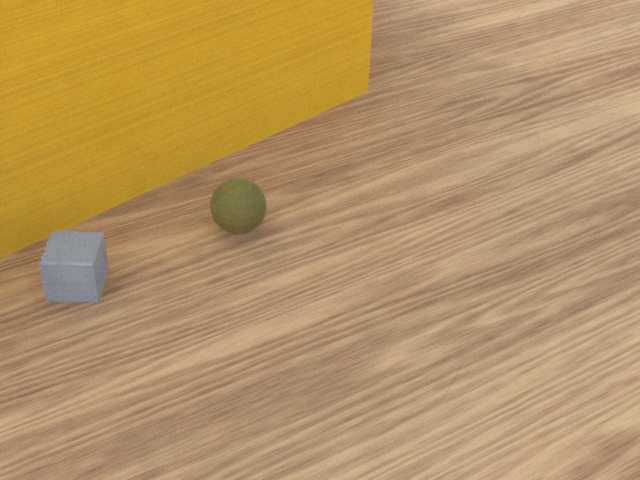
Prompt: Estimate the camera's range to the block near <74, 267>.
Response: roughly 58.2 cm

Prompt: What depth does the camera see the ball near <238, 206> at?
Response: roughly 63.6 cm

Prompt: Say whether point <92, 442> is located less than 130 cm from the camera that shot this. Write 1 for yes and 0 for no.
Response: 1

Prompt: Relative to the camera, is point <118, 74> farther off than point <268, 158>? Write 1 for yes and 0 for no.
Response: 0

